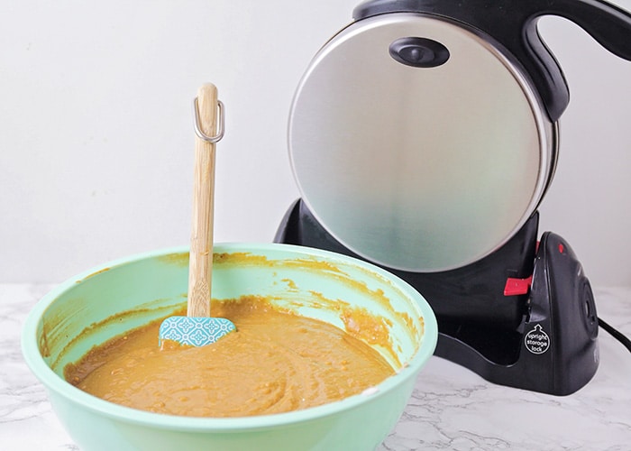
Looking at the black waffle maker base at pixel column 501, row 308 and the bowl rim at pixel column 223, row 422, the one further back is the black waffle maker base.
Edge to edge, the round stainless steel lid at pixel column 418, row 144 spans 0.198 m.
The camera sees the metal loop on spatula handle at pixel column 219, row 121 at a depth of 0.889 m.
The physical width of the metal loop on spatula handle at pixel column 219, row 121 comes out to 0.023 m.
